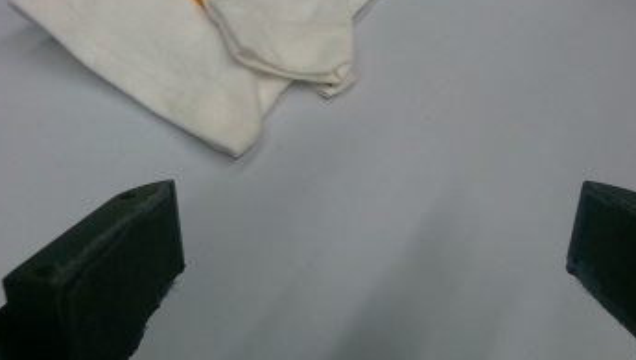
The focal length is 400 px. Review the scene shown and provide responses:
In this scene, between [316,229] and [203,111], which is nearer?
[316,229]

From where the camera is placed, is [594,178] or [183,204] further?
[594,178]

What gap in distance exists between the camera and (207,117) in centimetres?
17.7

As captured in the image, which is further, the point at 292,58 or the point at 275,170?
the point at 292,58

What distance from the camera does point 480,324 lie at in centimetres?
14.3

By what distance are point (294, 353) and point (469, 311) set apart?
65mm

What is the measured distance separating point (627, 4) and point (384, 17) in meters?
0.19

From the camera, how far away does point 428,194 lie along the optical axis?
17.0 cm

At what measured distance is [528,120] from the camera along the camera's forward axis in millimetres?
199

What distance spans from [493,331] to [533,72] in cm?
15.2

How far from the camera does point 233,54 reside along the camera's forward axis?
0.18m

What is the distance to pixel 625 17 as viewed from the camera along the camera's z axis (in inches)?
10.26

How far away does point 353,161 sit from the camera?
0.575 feet

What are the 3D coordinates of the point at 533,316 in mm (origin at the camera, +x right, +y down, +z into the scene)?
(80, 51, 146)

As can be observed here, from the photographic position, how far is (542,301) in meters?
0.15

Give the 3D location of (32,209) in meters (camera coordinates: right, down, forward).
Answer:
(-0.104, 0.011, 0.150)

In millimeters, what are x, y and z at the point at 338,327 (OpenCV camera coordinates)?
(7, 50, 138)

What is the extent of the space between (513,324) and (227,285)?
0.10 m

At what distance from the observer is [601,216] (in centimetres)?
7.4

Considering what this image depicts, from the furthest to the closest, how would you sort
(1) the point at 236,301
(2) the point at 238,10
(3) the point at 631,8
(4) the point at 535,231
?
1. (3) the point at 631,8
2. (2) the point at 238,10
3. (4) the point at 535,231
4. (1) the point at 236,301

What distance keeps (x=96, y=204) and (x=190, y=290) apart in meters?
0.05

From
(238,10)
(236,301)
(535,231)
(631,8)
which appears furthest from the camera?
(631,8)

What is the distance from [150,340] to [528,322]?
13.1 cm
